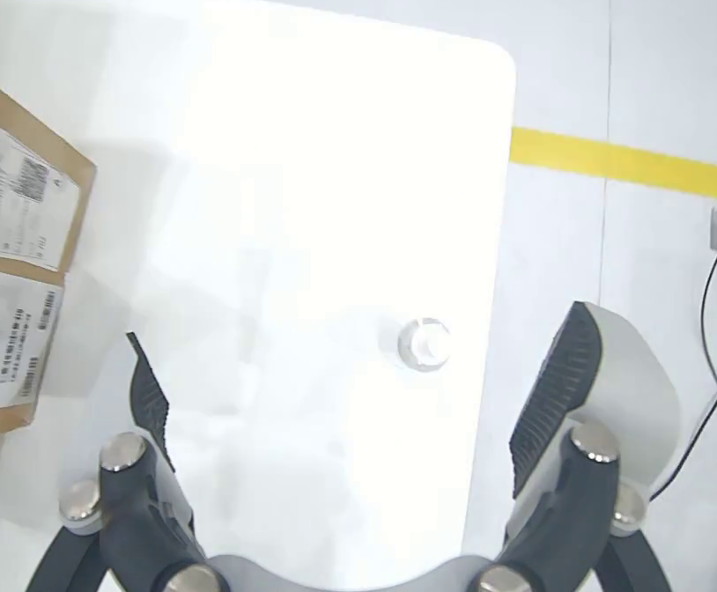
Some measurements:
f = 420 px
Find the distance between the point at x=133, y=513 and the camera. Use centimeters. About 7.1cm
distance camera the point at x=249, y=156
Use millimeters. About 396mm
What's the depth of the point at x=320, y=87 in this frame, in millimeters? About 406mm
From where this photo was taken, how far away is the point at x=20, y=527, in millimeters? About 356mm
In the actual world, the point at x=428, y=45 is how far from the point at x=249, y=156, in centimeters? About 21.2cm
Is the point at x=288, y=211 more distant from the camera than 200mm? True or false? True
